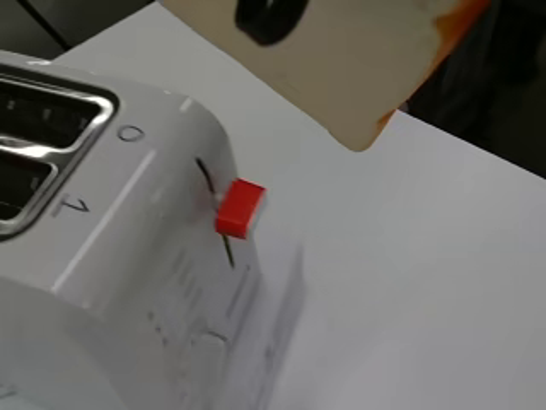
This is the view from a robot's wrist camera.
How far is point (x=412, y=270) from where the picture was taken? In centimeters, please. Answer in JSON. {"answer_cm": 48.2}
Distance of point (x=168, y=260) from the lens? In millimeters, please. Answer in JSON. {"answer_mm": 262}
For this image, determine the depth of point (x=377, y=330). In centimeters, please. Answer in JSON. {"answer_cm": 44.7}
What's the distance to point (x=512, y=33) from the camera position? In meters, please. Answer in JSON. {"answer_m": 1.747}
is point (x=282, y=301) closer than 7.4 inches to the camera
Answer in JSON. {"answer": false}
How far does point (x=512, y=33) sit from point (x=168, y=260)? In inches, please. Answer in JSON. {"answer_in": 71.4}
